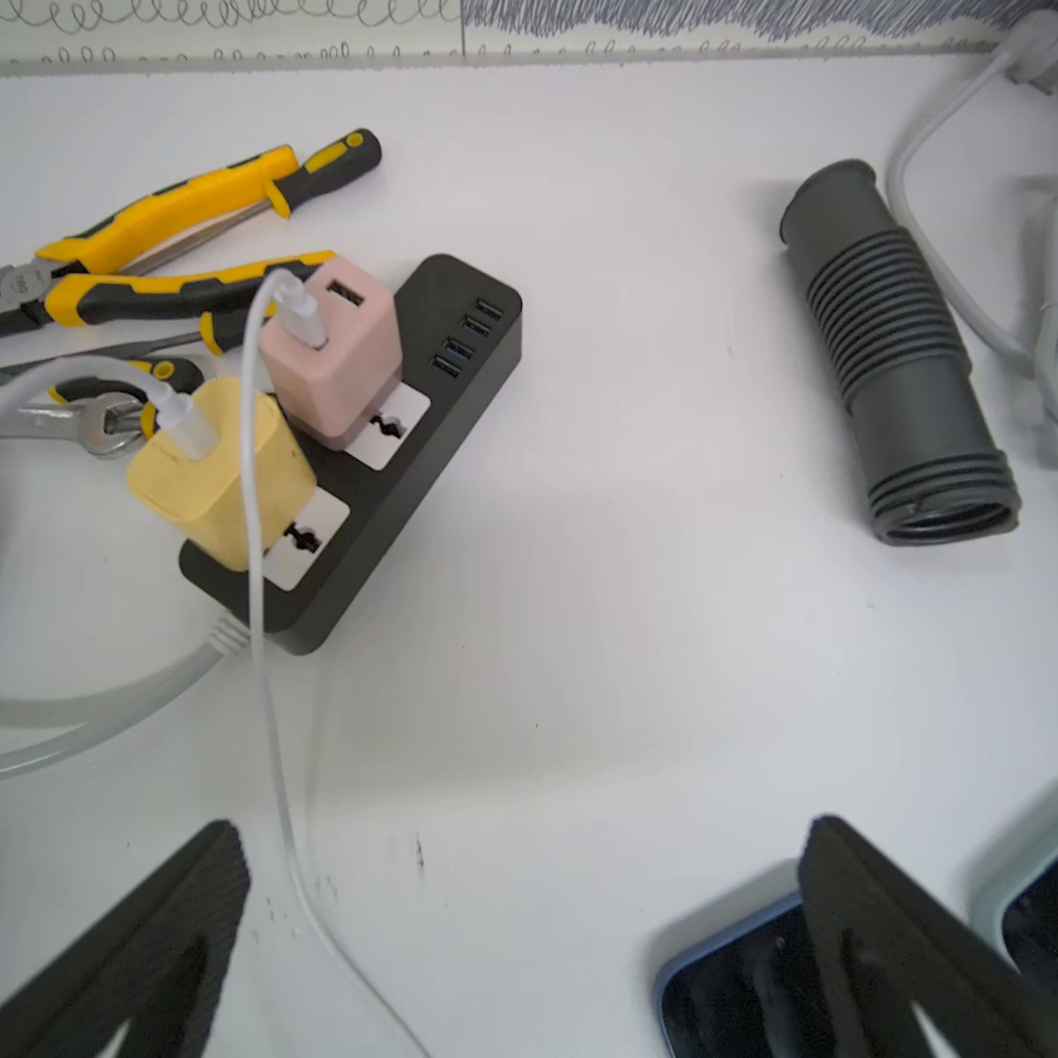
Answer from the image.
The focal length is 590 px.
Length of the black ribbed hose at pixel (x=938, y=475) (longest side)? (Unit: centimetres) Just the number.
16.6
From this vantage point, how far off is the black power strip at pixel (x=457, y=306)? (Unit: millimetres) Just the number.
244
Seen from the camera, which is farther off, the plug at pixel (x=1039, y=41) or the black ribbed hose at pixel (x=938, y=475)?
plug
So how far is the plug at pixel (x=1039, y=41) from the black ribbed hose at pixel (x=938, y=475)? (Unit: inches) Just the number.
12.2
